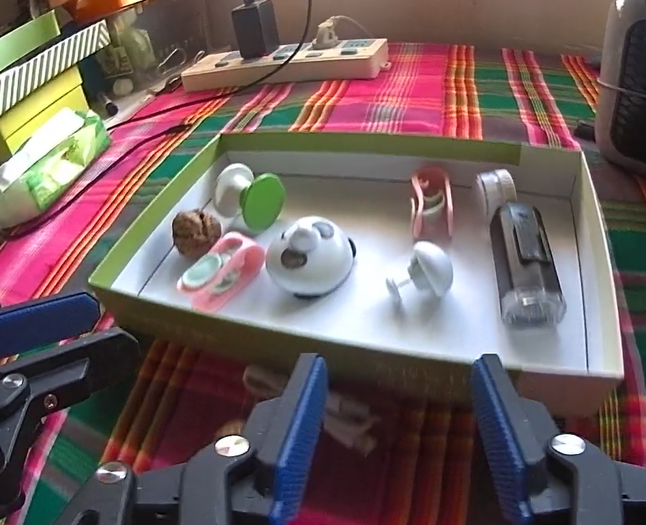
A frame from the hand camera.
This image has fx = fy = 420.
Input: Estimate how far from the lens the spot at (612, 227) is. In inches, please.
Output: 7.9 inches
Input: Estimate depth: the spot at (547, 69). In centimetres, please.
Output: 38.8 centimetres
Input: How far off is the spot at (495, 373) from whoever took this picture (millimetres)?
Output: 99 millimetres
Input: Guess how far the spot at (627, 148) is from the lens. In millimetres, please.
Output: 217 millimetres
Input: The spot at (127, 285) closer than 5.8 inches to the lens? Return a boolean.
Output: False
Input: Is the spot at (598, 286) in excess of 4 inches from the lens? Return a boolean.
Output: True
